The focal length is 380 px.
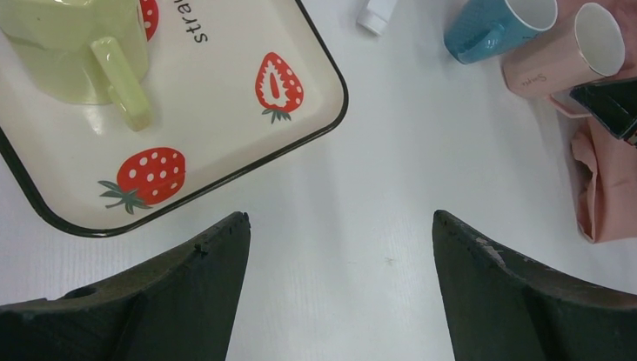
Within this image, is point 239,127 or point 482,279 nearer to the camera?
point 482,279

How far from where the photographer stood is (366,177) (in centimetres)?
37.2

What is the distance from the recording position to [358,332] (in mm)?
339

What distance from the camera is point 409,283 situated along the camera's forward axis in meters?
0.367

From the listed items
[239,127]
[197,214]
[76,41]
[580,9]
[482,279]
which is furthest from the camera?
[580,9]

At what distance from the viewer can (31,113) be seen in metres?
0.279

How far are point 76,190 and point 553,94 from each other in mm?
514

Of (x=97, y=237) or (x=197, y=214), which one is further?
(x=197, y=214)

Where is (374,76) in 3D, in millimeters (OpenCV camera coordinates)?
(61, -111, 398)

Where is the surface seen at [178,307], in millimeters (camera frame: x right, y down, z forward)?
(-31, 29, 88)

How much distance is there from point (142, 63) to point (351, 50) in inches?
7.99

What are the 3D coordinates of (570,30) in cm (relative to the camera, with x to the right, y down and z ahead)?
(26.5, -15.8, 37.1)

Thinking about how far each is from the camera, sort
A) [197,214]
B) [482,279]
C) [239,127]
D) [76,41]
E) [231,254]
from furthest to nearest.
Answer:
[239,127], [197,214], [76,41], [231,254], [482,279]

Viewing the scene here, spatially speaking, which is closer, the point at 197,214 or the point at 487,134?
the point at 197,214

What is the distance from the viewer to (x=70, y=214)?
27.0cm

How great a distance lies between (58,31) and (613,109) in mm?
479

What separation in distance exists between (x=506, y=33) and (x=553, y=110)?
0.198m

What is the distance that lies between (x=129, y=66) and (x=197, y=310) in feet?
0.651

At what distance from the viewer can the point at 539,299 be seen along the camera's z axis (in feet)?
0.215

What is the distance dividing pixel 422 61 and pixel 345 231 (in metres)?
0.223

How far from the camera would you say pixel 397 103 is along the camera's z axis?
0.403 m

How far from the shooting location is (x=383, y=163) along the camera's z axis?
0.382 metres

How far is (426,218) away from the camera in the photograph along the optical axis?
389 millimetres
